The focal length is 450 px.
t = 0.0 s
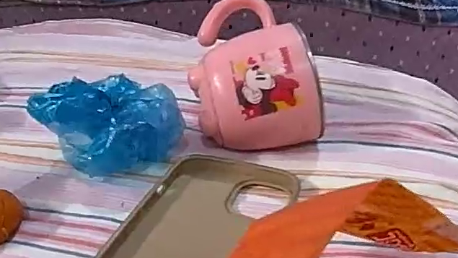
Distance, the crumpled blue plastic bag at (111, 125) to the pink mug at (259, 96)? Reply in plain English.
A string stretched from the crumpled blue plastic bag at (111, 125) to the pink mug at (259, 96) would measure 8.6 cm.

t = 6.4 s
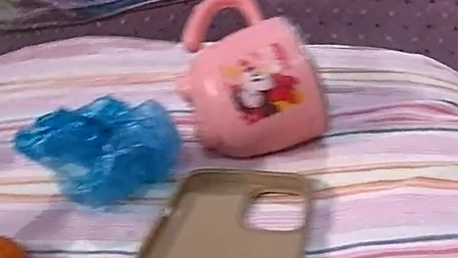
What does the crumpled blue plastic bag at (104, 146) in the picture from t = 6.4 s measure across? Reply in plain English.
The breadth of the crumpled blue plastic bag at (104, 146) in the picture from t = 6.4 s is about 7.5 cm.

